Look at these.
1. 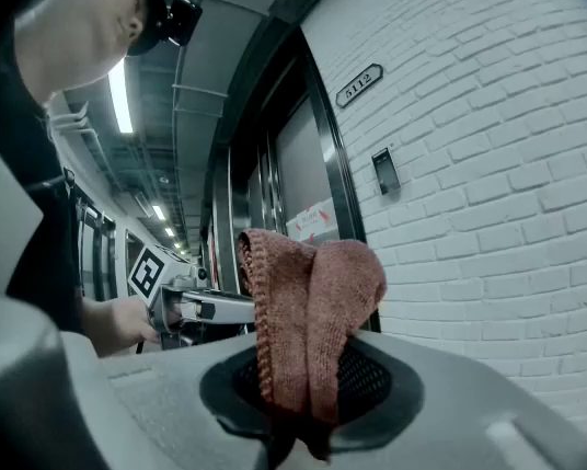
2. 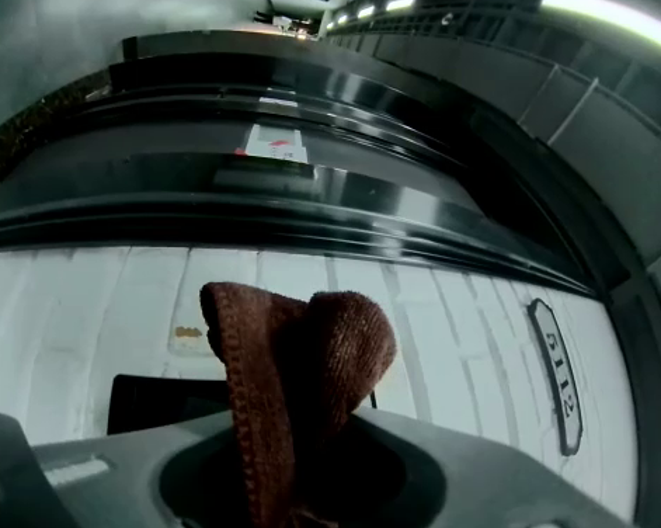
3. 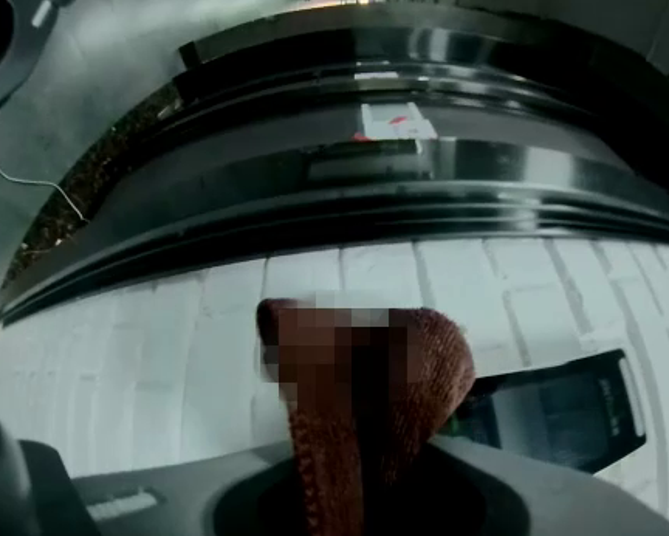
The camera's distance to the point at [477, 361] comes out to 12.5 cm.
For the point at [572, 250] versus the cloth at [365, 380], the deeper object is the point at [572, 250].
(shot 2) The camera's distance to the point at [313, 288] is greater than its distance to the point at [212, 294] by 10.9 cm.
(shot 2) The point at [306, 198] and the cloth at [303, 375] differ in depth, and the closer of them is the cloth at [303, 375].
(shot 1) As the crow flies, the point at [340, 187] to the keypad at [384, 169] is 19.8 cm.
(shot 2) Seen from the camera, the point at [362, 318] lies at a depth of 7.9 cm.
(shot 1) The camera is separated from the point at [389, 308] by 50.2 cm.
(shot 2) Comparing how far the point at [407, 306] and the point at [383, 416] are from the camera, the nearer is the point at [383, 416].
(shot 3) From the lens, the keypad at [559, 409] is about 7.7 cm away.
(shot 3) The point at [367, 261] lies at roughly 18.5 cm from the camera.
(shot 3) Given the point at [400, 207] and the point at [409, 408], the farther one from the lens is the point at [400, 207].
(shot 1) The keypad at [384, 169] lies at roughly 48.6 cm from the camera.
